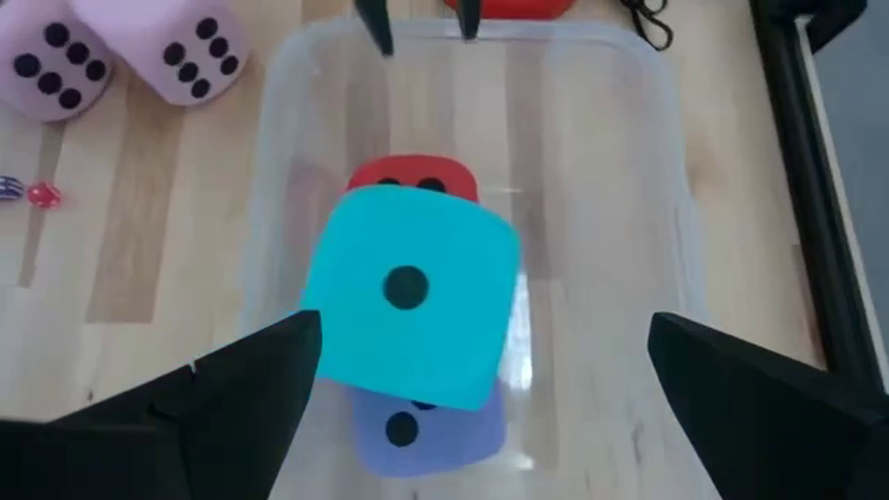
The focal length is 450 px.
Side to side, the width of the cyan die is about 7.8 centimetres.
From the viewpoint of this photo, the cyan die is 17.0 centimetres away.
